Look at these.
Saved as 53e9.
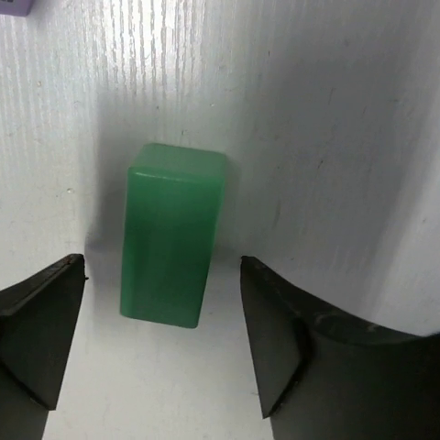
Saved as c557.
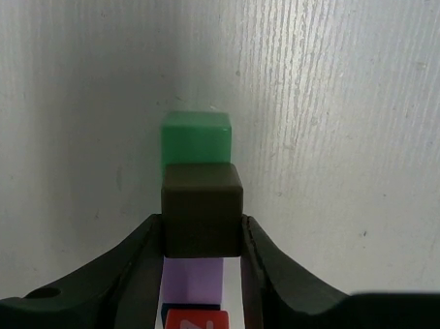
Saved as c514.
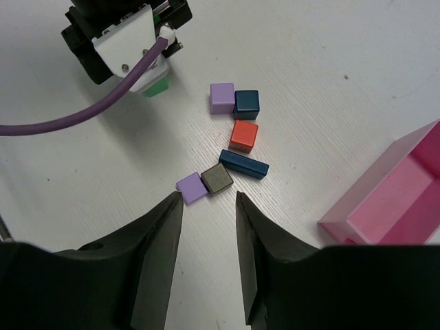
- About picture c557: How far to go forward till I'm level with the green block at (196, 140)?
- Around 3.1 centimeters.
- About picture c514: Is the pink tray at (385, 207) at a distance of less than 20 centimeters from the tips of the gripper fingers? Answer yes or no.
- No.
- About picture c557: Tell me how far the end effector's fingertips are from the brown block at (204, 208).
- Around 1.2 centimeters.
